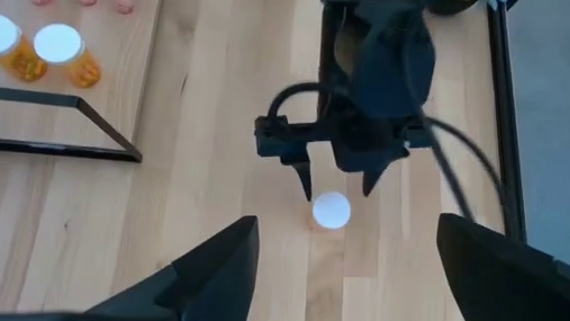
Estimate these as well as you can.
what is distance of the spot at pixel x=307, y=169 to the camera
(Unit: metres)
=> Roughly 0.383 m.
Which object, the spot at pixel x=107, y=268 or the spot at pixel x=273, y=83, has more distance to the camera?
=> The spot at pixel x=273, y=83.
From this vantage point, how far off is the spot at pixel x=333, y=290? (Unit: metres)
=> Roughly 0.466 m.
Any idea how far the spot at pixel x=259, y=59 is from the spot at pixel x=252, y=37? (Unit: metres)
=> Roughly 0.037 m.
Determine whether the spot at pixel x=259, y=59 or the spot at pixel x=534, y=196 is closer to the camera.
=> The spot at pixel x=259, y=59.
